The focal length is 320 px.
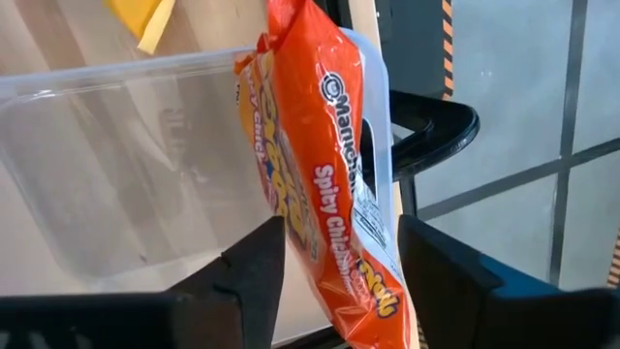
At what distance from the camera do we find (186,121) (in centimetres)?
18.7

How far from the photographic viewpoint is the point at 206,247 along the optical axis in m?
0.217

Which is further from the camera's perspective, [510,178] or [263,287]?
[510,178]

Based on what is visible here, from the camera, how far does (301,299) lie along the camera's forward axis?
249 mm

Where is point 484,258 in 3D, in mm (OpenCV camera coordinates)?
(39, 19, 72)

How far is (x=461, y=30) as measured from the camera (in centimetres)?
118.0

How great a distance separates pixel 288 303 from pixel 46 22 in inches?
9.05

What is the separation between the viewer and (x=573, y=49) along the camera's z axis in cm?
136.7

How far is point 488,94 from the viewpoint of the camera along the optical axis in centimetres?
131.7

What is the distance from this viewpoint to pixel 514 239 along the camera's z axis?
1688 millimetres

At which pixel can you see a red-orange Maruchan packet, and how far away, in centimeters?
(325, 166), 9.5 centimeters

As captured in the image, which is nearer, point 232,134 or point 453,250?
point 453,250

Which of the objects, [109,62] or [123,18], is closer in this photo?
[123,18]

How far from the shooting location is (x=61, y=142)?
0.173m

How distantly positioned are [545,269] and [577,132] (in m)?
0.852

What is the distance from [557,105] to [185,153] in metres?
1.769

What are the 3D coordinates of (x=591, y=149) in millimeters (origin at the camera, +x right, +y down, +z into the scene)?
(1432, -132, 1620)

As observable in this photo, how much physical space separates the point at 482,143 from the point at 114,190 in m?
1.497
